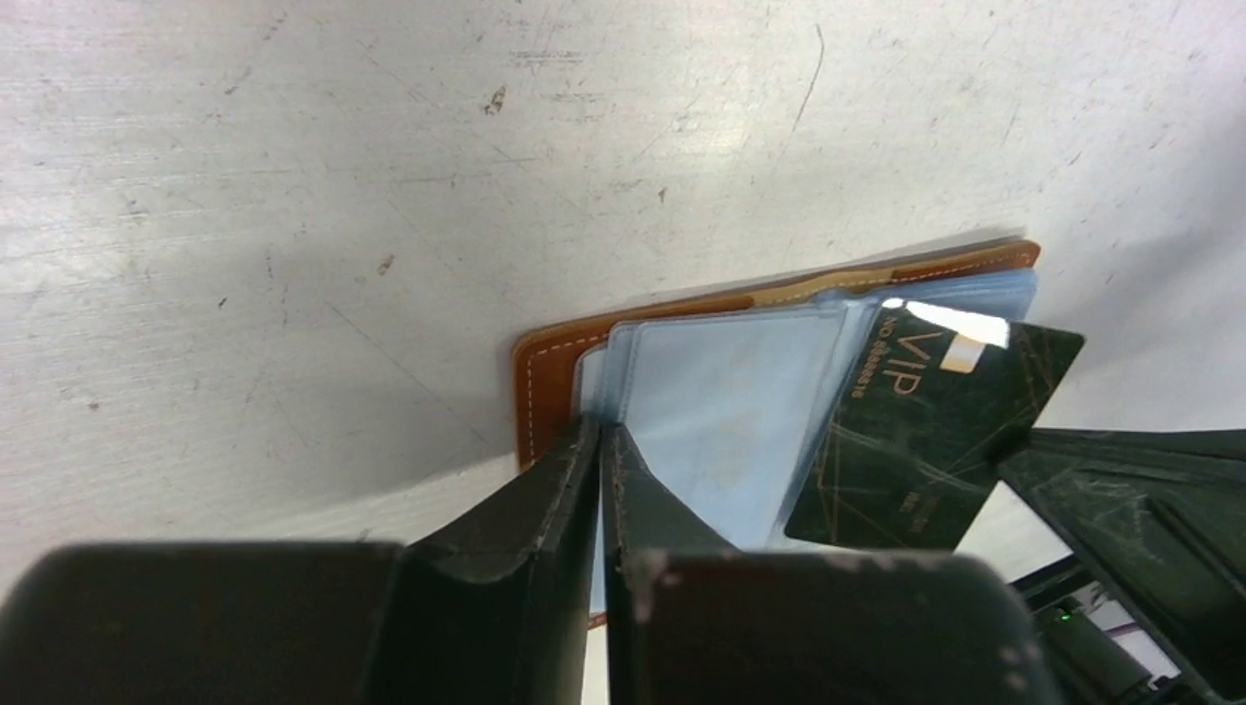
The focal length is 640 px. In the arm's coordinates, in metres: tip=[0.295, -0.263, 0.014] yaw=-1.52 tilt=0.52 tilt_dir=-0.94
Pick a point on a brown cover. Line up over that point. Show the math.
Brown cover: at (551, 348)
Where the gripper would land: (588, 418)
Gap right in the picture: about -0.009 m
Gap up in the picture: about 0.024 m
Picture right, in the arm's axes = (cos(yaw), sin(yaw)) = (cos(-1.52), sin(-1.52)) = (0.051, -0.999)
Picture up, in the arm's axes = (-sin(yaw), cos(yaw)) = (0.999, 0.051)
Move = gap right * picture right + gap up * picture up = -0.009 * (0.051, -0.999) + 0.024 * (0.999, 0.051) = (0.024, 0.010) m
Goal = tip + move = (0.295, -0.263) + (0.024, 0.010) = (0.319, -0.253) m
Distance to move = sqrt(0.024^2 + 0.010^2) = 0.026 m
Lined up to begin with (within 0.02 m)? 0.026 >= 0.02, so no
